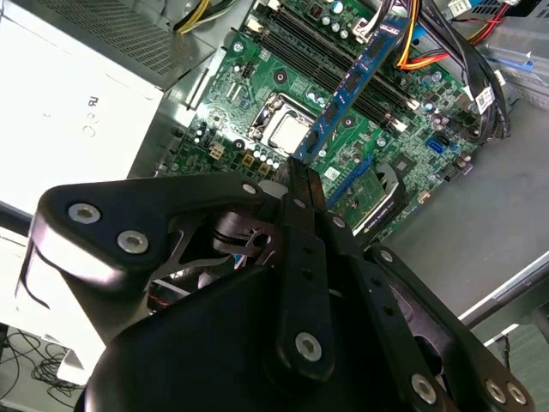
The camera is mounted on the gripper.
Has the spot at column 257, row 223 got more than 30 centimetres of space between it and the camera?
No.
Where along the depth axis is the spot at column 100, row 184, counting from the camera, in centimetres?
Its depth is about 8.2 centimetres.
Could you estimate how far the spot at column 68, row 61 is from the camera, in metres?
0.160 metres, roughly.
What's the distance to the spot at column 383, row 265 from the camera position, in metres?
Approximately 0.114 metres.
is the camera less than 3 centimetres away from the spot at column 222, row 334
No.
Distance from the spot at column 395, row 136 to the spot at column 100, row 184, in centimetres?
It comes to 27.4 centimetres.
